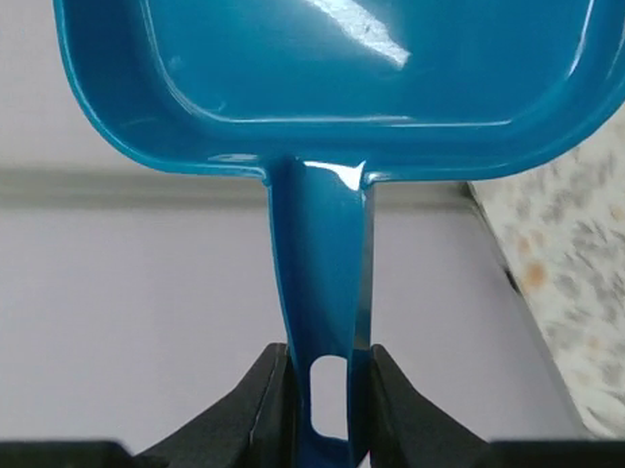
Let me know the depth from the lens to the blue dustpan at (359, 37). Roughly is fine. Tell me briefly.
Close to 5 inches.

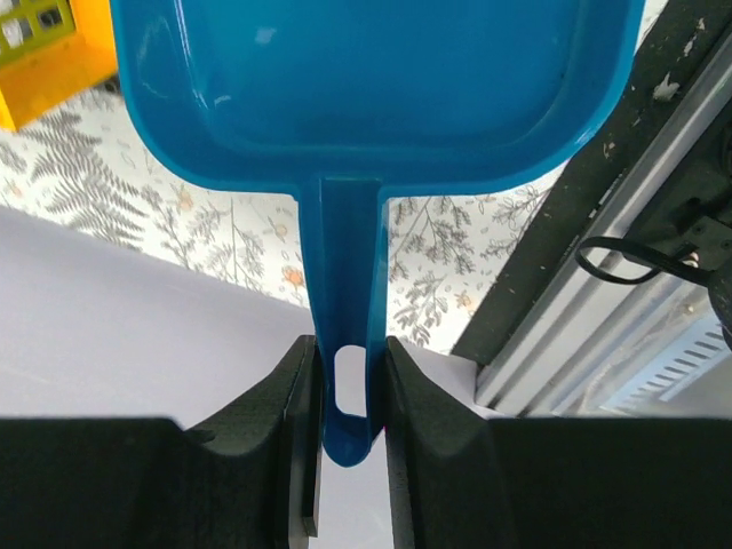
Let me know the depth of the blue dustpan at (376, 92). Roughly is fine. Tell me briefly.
Close to 5 inches.

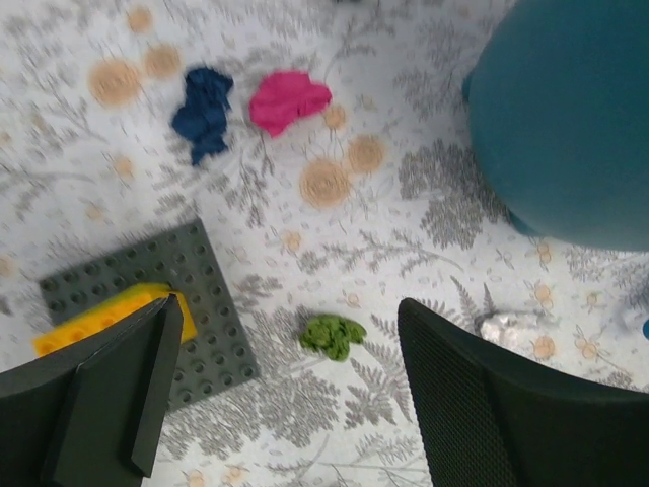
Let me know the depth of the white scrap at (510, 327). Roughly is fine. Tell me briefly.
Close to 14 inches.

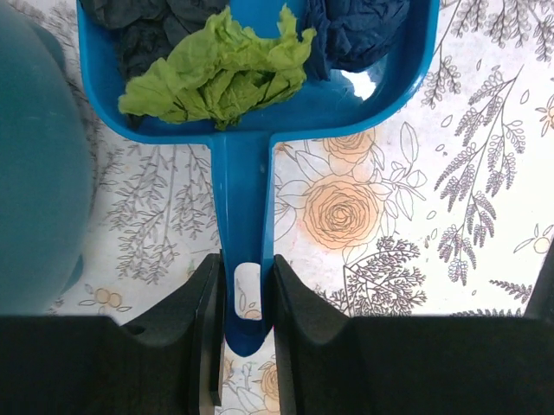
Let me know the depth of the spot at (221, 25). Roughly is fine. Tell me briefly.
Close to 4 inches.

